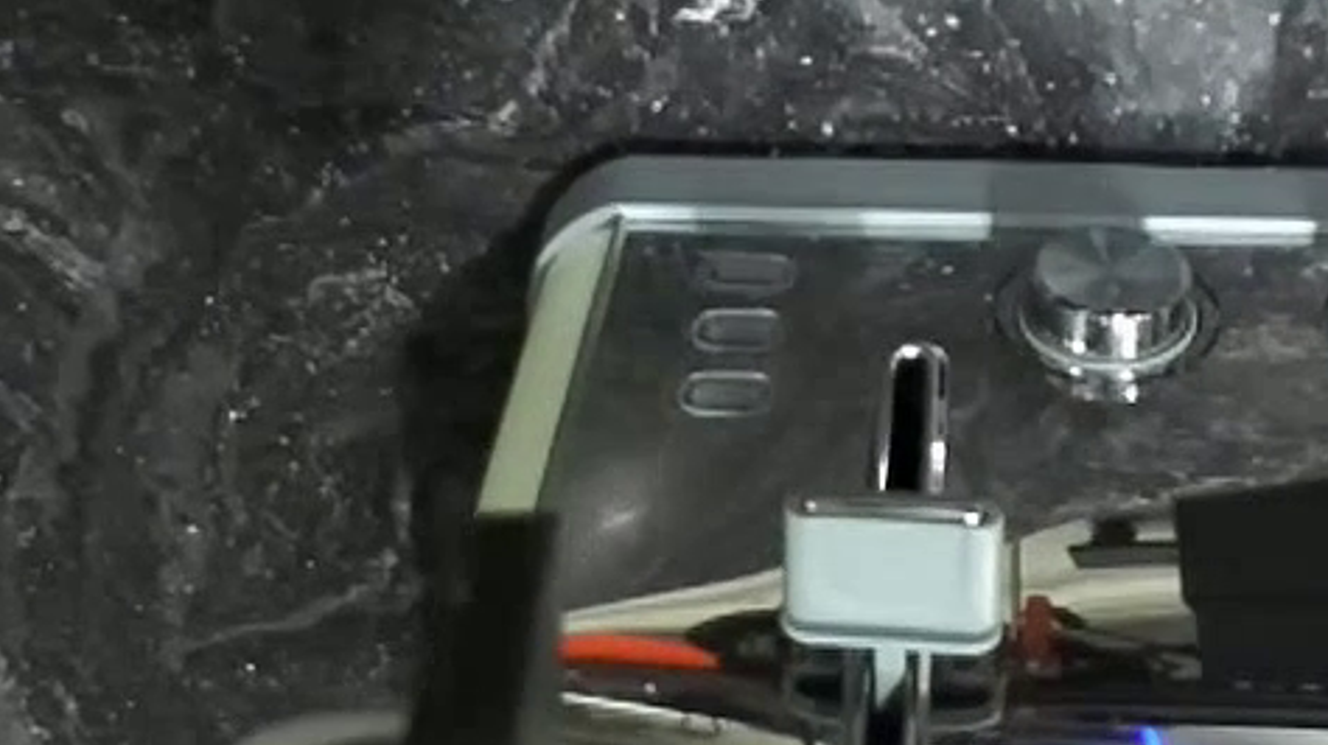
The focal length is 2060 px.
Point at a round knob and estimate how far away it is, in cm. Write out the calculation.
Position in the image: (1108, 303)
Opposite edges: (1030, 266), (1193, 347)
Apparent span = √((1193 - 1030)² + (347 - 266)²) = 182 px
Physical span ≈ 3.2 cm
Depth = focal length × physical span / apparent span = 2060 × 3.2 / 182 = 36.2 cm
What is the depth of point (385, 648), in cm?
50.7
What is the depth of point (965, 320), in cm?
36.1
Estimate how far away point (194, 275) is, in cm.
44.4
